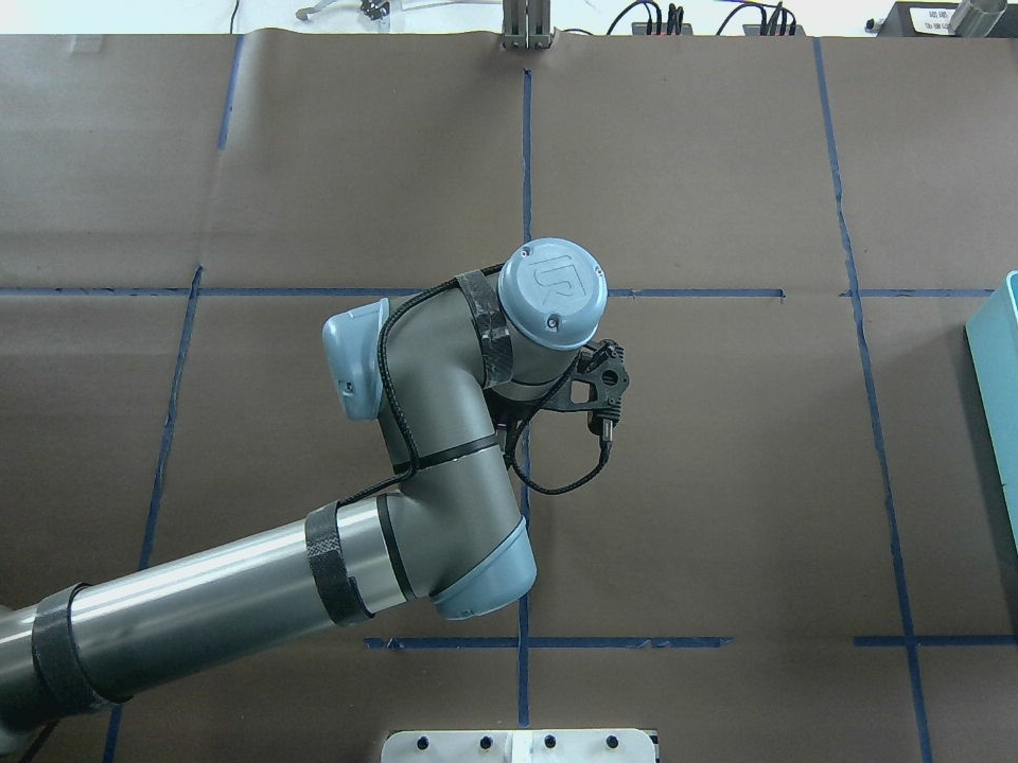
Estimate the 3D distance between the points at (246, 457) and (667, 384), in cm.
48.2
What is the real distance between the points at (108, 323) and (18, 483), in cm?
20.3
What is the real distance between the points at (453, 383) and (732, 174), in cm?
62.8
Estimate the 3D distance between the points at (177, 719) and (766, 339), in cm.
74.8
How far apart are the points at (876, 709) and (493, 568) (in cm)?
48.7
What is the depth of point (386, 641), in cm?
75.7
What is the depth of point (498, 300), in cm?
50.8
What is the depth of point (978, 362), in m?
0.855
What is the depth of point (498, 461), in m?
0.507
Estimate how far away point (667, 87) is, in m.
1.015
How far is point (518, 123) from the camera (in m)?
0.986
